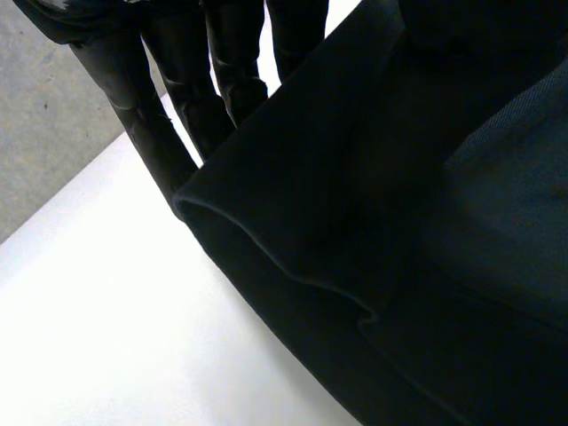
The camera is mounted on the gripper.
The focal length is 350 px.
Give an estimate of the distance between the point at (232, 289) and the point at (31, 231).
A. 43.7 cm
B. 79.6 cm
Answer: A
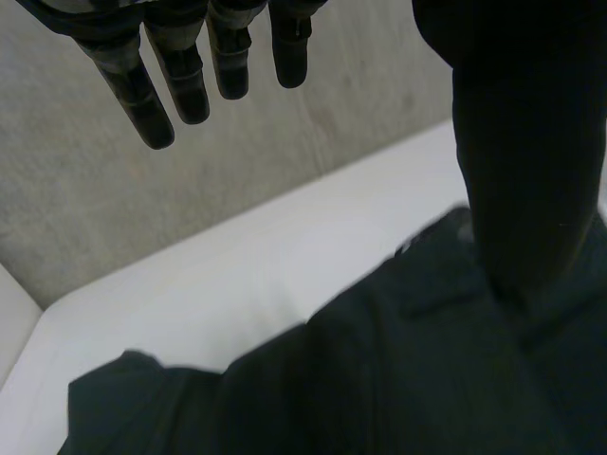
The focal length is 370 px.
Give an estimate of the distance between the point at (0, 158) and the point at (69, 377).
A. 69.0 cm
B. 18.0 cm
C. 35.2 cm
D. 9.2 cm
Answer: C
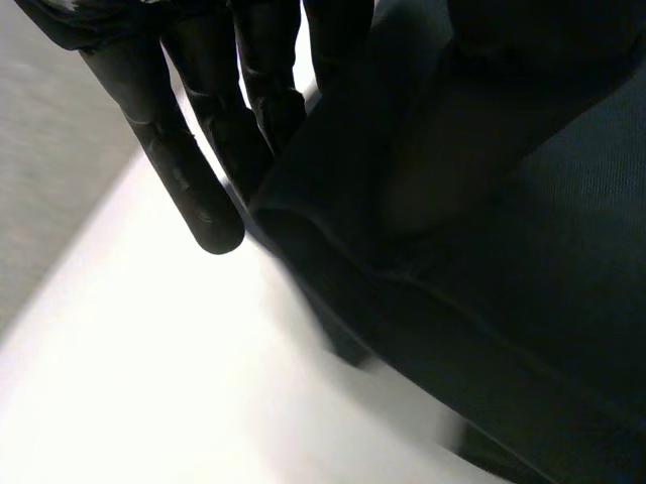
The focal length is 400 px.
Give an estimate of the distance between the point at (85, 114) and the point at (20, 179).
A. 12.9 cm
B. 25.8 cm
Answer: A
